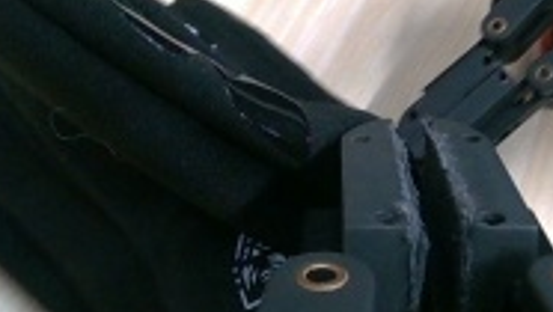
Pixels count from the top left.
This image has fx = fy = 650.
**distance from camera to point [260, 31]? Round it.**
In camera coordinates, point [260, 31] has a depth of 23 cm.

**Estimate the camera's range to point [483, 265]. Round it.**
Point [483, 265] has a depth from the camera of 8 cm.

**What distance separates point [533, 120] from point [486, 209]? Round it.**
A string stretched from point [533, 120] to point [486, 209] would measure 18 cm.

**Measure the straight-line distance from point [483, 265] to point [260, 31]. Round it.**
The real-world distance between point [483, 265] and point [260, 31] is approximately 16 cm.

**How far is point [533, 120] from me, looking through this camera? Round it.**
Looking through the camera, point [533, 120] is about 24 cm away.

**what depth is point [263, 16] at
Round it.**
The depth of point [263, 16] is 23 cm.

